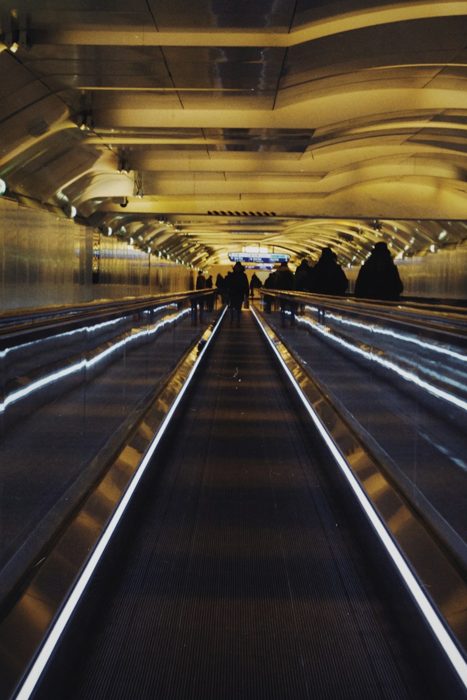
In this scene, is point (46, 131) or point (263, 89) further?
point (46, 131)

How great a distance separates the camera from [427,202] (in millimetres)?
27928

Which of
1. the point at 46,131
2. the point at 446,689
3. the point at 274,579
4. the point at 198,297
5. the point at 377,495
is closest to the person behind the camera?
the point at 446,689

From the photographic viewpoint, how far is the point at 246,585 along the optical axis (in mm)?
4170

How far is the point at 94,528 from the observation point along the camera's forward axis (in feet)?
14.4

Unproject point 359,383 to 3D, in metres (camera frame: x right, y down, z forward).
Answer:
(1.22, 0.32, 7.77)

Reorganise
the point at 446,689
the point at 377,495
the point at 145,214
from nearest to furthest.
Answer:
the point at 446,689, the point at 377,495, the point at 145,214

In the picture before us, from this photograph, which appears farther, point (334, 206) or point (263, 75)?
point (334, 206)

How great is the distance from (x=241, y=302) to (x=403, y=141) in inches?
351

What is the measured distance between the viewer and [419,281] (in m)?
41.4

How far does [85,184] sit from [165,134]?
25.9 feet

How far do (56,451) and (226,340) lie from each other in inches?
621

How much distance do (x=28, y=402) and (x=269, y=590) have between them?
1.54 meters

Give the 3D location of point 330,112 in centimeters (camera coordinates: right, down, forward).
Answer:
(198, -486, 1635)

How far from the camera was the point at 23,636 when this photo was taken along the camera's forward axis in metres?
2.99

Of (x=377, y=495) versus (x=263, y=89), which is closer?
(x=377, y=495)

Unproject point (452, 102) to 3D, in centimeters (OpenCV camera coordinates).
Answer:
(439, -496, 1598)

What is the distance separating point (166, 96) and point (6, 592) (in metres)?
13.9

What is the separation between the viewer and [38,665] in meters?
2.92

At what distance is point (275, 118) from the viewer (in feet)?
53.9

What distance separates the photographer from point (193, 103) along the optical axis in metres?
16.1

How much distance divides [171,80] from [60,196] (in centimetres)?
1143

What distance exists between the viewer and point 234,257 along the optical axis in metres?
72.4
